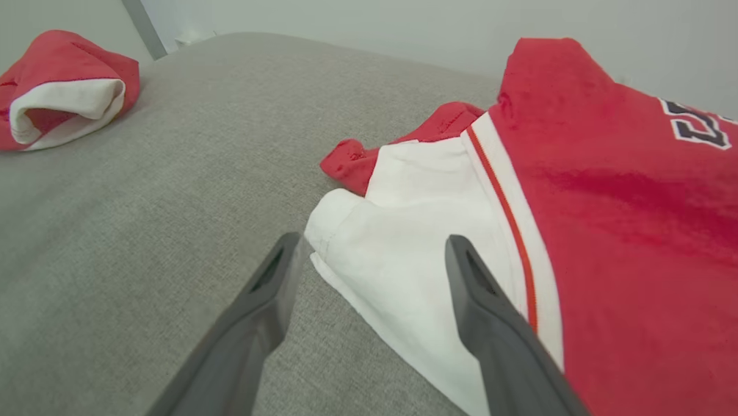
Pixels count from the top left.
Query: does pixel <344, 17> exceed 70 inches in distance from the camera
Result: No
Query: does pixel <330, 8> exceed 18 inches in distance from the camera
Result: Yes
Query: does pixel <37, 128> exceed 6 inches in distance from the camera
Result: Yes
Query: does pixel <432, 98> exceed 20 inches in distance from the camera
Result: No
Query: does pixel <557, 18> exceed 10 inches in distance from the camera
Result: Yes
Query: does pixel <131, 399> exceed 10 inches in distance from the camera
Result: No
